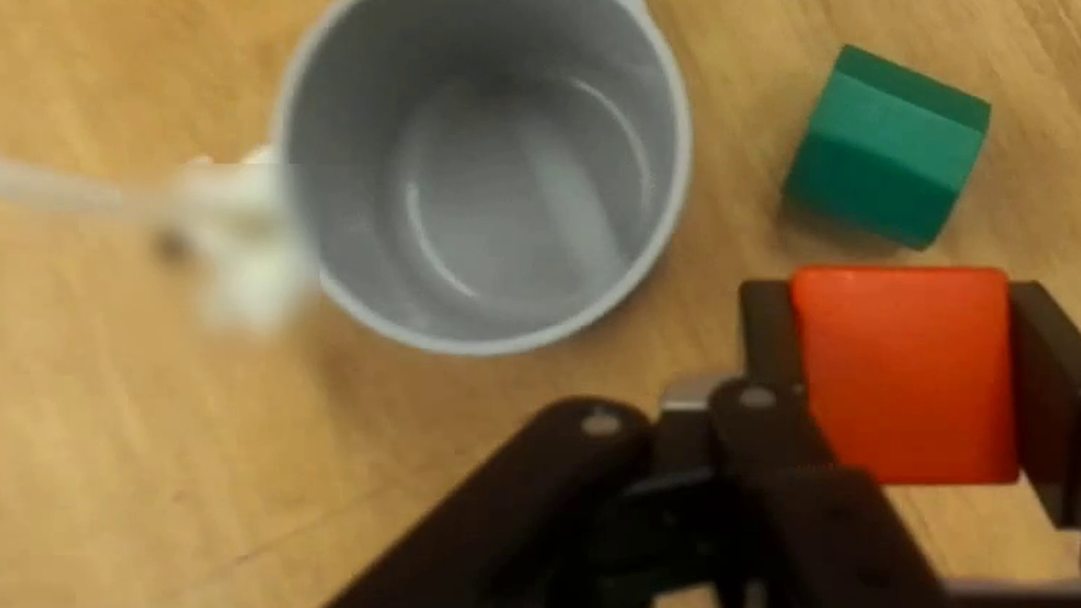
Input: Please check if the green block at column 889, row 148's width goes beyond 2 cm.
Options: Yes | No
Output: Yes
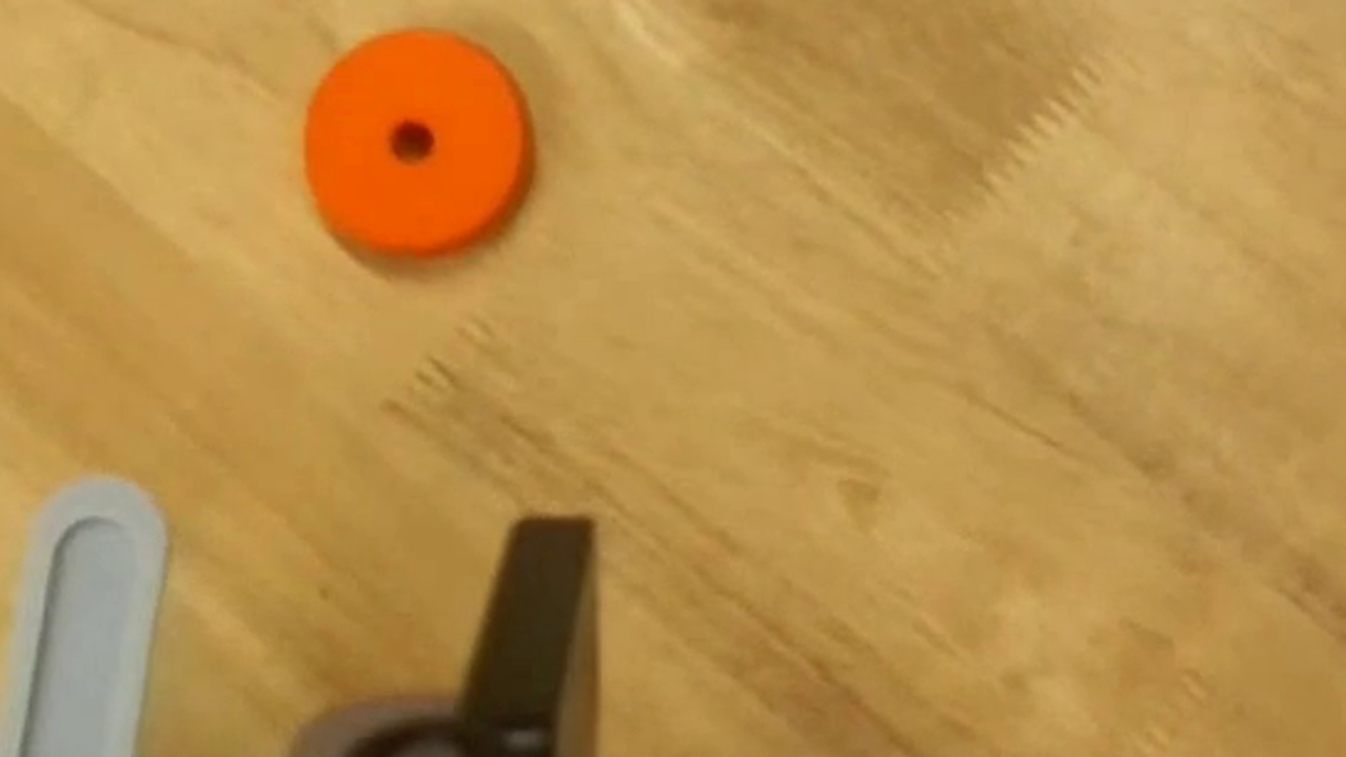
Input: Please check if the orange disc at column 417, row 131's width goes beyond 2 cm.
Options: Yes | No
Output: Yes
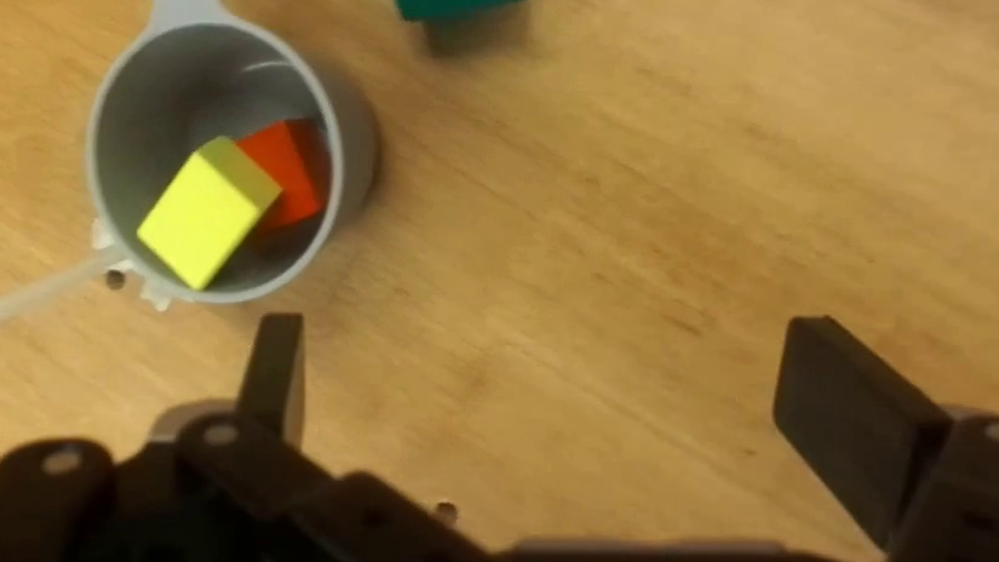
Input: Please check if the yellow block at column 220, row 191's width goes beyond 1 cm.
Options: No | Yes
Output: Yes
